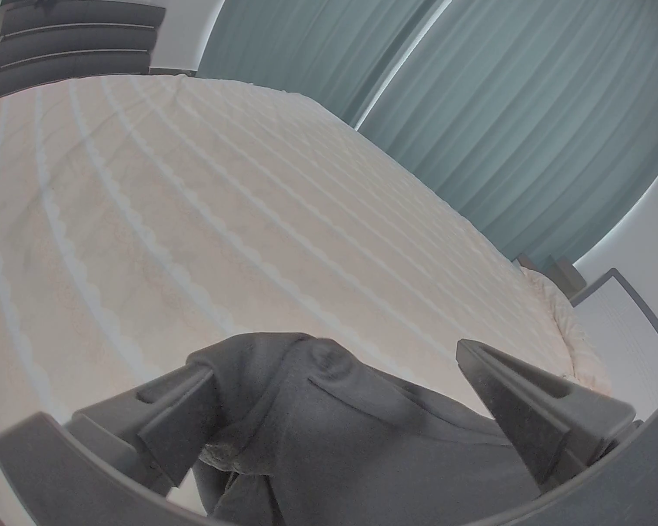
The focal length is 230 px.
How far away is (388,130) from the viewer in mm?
1187

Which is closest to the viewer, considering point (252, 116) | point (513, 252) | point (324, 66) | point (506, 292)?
point (252, 116)

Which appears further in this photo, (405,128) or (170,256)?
(405,128)

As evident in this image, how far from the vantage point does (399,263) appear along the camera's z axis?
401 mm

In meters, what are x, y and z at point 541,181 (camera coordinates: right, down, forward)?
(1.279, -0.459, 0.947)

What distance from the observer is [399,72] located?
974mm

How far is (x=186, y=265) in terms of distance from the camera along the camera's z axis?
0.674ft

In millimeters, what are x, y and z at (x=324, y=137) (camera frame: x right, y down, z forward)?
(-20, -401, 661)

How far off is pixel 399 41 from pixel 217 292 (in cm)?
151.4

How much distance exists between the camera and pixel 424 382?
0.835 feet

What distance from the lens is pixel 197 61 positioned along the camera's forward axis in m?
1.405

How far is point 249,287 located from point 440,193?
1.374 meters

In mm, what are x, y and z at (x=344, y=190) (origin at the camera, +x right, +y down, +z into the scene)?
(33, -158, 479)

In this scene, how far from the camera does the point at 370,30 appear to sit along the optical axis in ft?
2.906

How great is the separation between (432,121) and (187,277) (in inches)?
54.84

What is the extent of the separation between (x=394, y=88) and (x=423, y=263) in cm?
118.1

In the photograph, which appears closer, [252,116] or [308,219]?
[308,219]

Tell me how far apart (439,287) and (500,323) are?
0.766ft

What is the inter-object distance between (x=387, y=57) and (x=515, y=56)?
2.455 ft

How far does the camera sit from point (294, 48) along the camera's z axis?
1.102 m

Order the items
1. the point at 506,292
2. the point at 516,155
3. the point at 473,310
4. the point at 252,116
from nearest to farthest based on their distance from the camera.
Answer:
the point at 473,310 → the point at 252,116 → the point at 506,292 → the point at 516,155

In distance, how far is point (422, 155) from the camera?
1.189 m

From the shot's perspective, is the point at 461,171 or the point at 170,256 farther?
the point at 461,171
